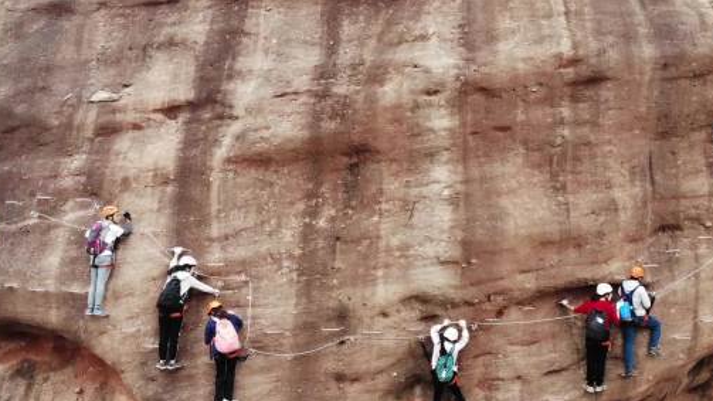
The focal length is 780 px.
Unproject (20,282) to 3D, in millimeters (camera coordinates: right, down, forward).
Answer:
(-4160, 1021, 9911)

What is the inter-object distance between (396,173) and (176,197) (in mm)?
2731

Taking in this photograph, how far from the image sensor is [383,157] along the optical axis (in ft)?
31.2

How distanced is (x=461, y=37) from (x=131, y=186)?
14.9 feet

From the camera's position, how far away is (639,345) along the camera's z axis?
30.6ft

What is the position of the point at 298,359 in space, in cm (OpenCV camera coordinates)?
(-69, 189, 929)

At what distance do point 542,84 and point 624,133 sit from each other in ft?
3.95

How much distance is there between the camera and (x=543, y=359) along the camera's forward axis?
9.32 metres

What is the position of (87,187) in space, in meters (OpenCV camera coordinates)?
(-3.40, -0.16, 10.06)

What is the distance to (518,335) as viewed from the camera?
30.6 feet

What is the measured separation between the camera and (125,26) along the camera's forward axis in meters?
10.7

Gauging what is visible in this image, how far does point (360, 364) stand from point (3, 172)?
17.6 feet

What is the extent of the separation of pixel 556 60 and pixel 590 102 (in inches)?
26.7

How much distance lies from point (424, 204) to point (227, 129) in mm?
2648

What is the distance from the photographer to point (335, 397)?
30.3 ft

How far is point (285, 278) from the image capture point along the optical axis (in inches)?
370

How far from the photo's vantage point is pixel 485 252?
9236 mm

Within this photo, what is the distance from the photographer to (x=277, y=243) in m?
9.49
